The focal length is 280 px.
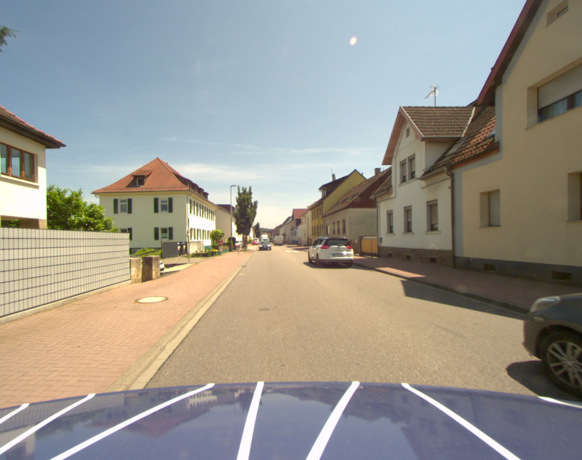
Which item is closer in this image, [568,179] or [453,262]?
[568,179]

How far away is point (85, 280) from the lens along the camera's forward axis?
684 cm

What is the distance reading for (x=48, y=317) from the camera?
536 centimetres

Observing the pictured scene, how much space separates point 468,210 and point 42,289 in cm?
1437

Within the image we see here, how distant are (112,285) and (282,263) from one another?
11.6m

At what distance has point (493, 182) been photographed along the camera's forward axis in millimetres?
11130

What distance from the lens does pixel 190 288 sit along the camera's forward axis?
29.9ft

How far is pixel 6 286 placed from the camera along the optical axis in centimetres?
463

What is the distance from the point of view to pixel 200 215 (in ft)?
130

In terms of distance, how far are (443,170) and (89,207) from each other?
1882 cm

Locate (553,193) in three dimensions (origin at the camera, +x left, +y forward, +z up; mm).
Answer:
(-7406, 8984, 1018)

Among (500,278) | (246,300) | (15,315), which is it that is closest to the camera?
(15,315)

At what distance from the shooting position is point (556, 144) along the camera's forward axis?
353 inches

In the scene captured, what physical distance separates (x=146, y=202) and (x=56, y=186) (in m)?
18.1

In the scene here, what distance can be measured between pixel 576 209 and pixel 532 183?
1413 mm

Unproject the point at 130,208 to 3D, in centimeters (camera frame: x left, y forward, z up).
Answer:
(1977, 3263, 266)

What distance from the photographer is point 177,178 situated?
35.1 meters

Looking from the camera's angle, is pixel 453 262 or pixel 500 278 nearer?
pixel 500 278

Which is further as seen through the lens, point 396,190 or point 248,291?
point 396,190

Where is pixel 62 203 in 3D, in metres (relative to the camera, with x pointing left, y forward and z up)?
(13.74, 15.54, 1.58)

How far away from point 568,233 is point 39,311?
1330 centimetres

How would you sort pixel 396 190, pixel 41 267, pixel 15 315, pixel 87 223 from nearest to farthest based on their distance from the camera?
pixel 15 315, pixel 41 267, pixel 87 223, pixel 396 190

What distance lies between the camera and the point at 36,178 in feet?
36.3
